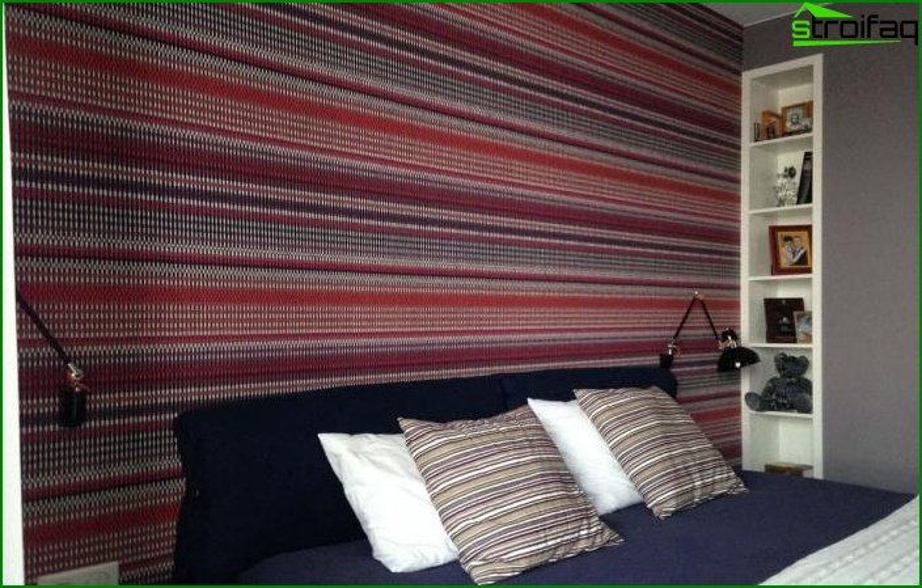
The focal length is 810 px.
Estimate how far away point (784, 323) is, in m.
3.99
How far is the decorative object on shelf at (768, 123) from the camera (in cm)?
401.2
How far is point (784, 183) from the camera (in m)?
4.00
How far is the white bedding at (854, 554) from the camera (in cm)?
179.8
